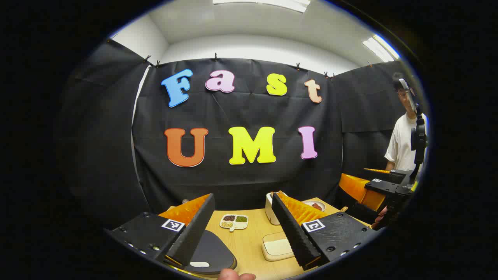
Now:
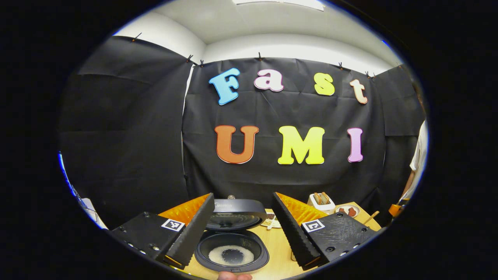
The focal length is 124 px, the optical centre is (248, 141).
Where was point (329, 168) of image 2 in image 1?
[282, 166]
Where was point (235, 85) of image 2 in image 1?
[187, 87]
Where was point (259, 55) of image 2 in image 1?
[215, 56]
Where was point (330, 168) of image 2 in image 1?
[283, 166]
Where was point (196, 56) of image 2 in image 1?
[154, 57]
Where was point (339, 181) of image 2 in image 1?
[295, 178]
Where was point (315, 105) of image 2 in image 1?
[266, 106]
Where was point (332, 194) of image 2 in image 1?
[289, 192]
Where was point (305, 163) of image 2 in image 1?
[257, 162]
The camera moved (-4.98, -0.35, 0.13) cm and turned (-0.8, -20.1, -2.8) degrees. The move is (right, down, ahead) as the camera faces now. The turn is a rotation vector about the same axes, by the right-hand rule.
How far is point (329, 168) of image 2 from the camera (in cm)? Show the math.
In image 1: (282, 166)
Lens distortion: too large to triangulate
Depth by eye: about 70.8 cm
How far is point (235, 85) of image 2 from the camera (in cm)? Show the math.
In image 1: (187, 87)
Lens distortion: too large to triangulate
Depth by eye: about 86.3 cm
